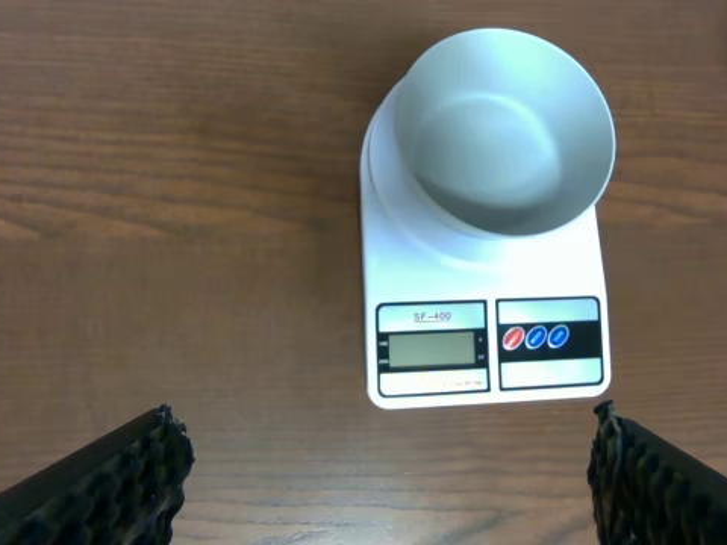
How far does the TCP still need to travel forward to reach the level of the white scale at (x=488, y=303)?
about 19.0 cm
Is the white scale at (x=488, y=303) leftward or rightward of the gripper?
right
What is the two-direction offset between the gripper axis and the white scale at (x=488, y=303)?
right: 5.6 cm, then down: 7.6 cm
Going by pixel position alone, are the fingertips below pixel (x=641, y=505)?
no
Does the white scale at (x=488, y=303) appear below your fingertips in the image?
no
